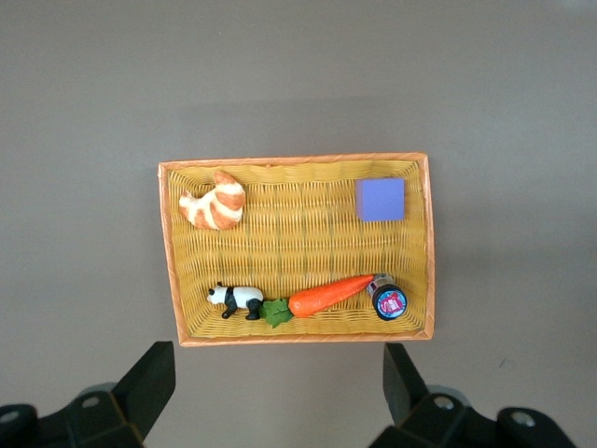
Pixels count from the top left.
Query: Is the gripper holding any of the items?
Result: No, it is not.
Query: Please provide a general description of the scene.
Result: A rectangular woven basket rests on a plain grey surface and is viewed from above. It holds a croissant-shaped item, a blue-purple block, a panda figurine, a carrot with a green top, and a small jar with a dark lid. Two black gripper fingers are visible at the bottom of the image.
Query: Tell me how far into the scene the tray located at (298, 161) sits, measured from the camera.
Result: 52.6 cm
Query: Length of the straight line joining the tray located at (298, 161) and the surface at (348, 278)?
Result: 20.9 cm
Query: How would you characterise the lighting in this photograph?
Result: The lighting is soft and fairly even, with only faint shadows around the basket.
